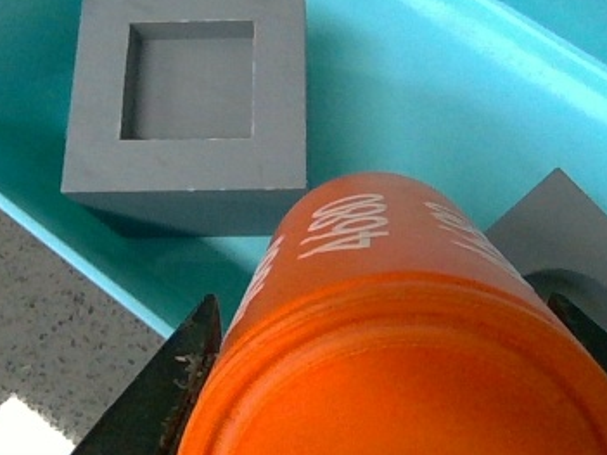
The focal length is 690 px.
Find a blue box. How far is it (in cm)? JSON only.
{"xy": [16, 172], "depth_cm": 26.9}
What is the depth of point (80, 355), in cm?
31.0
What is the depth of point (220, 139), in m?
0.25
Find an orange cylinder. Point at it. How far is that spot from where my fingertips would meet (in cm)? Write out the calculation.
Where the fingertips would meet: pixel (363, 317), depth ≈ 10.0 cm
Orange cylinder: pixel (410, 414), depth ≈ 6.4 cm
Ahead = object depth - fingertip depth = 6.4 - 10.0 = -3.6 cm
Right of the fingertips ≈ 0.2 cm
Down from the fingertips ≈ 0.1 cm
Straight-line distance = √(ahead² + right² + down²) = √((-3.6)² + 0.2² + 0.1²) = 3.6 cm
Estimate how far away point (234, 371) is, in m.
0.07
